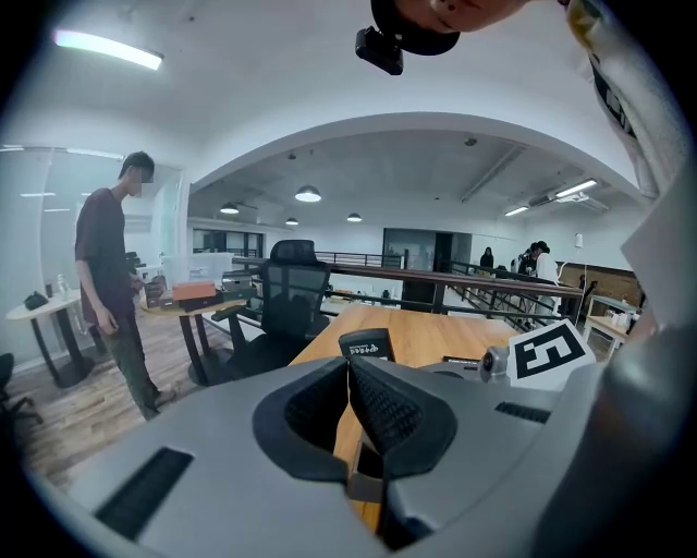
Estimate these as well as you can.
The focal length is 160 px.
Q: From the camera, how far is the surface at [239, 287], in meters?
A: 1.15 m
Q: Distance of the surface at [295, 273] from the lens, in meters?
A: 1.27 m
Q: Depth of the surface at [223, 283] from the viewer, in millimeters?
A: 1065 mm
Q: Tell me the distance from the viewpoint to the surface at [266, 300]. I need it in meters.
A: 1.32 m
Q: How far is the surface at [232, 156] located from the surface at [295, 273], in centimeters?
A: 222 cm
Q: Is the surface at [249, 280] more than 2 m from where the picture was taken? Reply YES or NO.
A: NO
